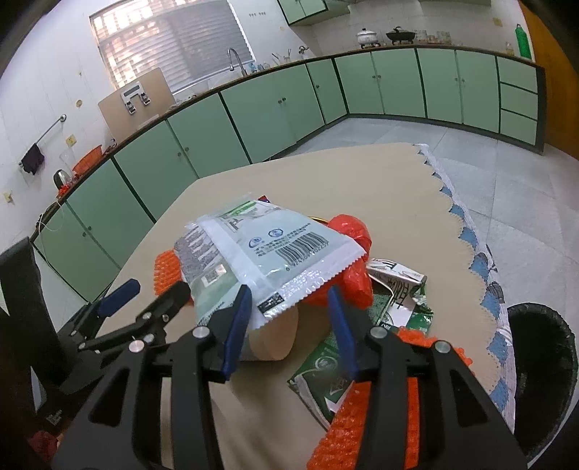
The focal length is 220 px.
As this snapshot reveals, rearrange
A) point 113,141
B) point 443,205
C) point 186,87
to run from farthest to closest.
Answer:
point 186,87 → point 113,141 → point 443,205

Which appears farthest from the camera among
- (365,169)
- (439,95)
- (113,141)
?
(439,95)

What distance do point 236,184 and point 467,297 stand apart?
403mm

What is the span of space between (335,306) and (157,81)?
5.859ft

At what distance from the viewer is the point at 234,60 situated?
1.565 meters

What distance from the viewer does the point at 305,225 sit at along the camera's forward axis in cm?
14.3

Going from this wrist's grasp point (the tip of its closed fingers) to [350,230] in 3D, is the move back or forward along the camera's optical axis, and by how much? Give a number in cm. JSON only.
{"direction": "forward", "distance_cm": 3.0}

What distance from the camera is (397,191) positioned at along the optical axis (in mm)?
244

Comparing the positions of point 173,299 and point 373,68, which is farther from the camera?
point 373,68

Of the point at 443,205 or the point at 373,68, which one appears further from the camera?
the point at 373,68

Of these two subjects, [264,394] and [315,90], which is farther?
[315,90]

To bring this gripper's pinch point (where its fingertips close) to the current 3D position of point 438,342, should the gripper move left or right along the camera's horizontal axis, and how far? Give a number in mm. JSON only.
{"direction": "right", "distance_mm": 56}

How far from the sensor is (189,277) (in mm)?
149

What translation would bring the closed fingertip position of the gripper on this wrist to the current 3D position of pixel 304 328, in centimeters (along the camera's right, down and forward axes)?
(0.9, 3.7, 3.7)

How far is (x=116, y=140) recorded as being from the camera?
1067 mm

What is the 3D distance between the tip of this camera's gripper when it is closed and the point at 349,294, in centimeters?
3.4

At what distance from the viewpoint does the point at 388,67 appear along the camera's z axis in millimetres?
1367

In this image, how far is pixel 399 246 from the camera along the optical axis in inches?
7.51

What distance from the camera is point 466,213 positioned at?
0.178 meters

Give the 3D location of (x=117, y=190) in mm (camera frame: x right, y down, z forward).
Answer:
(-1090, -293, 1052)

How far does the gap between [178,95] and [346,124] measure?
156.9cm

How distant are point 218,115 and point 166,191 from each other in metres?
0.629

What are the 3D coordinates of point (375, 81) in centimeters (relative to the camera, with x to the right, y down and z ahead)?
(77.8, -143.4, 157.2)

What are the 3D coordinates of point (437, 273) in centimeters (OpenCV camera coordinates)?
(12.2, 3.0, 15.5)

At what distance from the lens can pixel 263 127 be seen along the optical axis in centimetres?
155.9

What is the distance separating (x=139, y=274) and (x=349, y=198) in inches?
13.65

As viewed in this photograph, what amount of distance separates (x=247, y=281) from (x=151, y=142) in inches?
56.70
